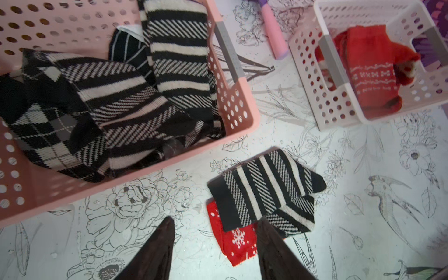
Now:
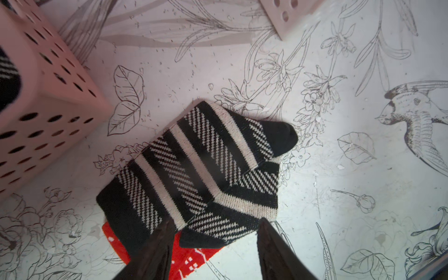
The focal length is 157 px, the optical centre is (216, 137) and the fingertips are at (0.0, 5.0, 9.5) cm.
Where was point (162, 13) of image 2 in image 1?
[264, 97]
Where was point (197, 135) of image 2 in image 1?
[275, 166]
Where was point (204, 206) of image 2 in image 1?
[274, 209]
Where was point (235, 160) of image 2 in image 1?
[294, 187]
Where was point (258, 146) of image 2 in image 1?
[305, 183]
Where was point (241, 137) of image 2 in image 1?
[298, 175]
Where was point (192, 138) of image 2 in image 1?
[272, 167]
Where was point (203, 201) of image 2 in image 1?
[275, 205]
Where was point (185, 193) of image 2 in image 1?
[264, 198]
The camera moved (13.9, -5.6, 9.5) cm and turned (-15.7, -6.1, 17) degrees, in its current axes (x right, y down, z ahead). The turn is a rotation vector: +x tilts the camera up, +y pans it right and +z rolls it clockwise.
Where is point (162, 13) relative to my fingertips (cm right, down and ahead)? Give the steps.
Match in image 1: (264, 97)
Lens distortion: small
With the camera's turn undone = (264, 97) rotated by (15.7, 6.1, -17) degrees = (267, 26)
Disparity in x = 267 − 162 = 105 px
Pixels from centre = 267 − 216 = 51 px
Depth = (focal length × move right − pixels from centre × move ahead) / disparity = (157 × 13.9 − 51 × 9.5) / 105 = (2182.3 − 484.5) / 105 = 1697.8 / 105 = 16.2 cm
Right of the camera ≈ -5.6 cm
Down from the camera ≈ -12.0 cm
Offset = (right, down, depth) − fingertips = (-5.6, -12.0, 16.2) − (0.0, 5.0, 9.5) = (-5.6, -17.0, 6.7) cm
Between the fingers? no
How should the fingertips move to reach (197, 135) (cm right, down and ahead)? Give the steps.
Match in image 1: (275, 166)
Lens distortion: small
With the camera's turn undone = (275, 166) rotated by (15.7, 6.1, -17) degrees = (295, 102)
Disparity in x = 295 − 197 = 98 px
Pixels from centre = 295 − 216 = 79 px
Depth = (focal length × move right − pixels from centre × move ahead) / disparity = (157 × 13.9 − 79 × 9.5) / 98 = (2182.3 − 750.5) / 98 = 1431.8 / 98 = 14.6 cm
Right of the camera = (x − centre x) × depth / focal length = (197 − 216) × 14.6 / 157 = -1.8 cm
Down from the camera = (y − centre y) × depth / focal length = (135 − 137) × 14.6 / 157 = -0.2 cm
Offset = (right, down, depth) − fingertips = (-1.8, -0.2, 14.6) − (0.0, 5.0, 9.5) = (-1.8, -5.2, 5.1) cm
Between the fingers? no
